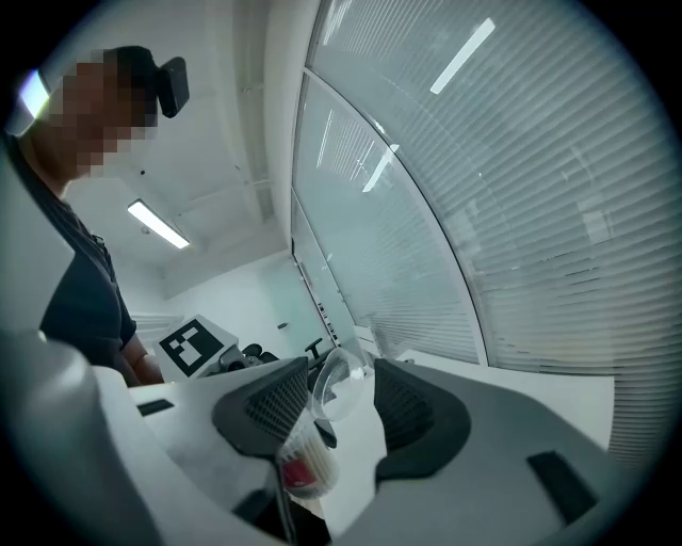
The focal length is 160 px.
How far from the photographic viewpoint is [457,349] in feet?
1.552

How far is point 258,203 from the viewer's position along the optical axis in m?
2.687

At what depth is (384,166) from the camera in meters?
0.489

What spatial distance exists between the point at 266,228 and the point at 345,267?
283.0 centimetres

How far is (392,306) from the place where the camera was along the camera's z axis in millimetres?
764

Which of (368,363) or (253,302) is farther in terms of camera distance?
(253,302)

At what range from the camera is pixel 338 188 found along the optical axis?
80.0cm

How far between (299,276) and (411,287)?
2794mm

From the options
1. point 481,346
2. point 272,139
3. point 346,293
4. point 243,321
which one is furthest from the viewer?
point 243,321

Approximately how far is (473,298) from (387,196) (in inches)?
17.13

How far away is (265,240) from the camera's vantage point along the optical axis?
3.144 metres

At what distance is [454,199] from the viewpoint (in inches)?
13.51

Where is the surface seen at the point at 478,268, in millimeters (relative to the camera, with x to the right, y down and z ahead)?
(362, -12, 350)

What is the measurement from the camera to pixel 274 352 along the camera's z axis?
268.2 centimetres

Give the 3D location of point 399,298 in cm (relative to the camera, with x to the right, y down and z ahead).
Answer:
(25.8, 11.3, 69.6)

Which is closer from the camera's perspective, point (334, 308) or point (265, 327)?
point (334, 308)

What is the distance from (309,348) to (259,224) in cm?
280.9
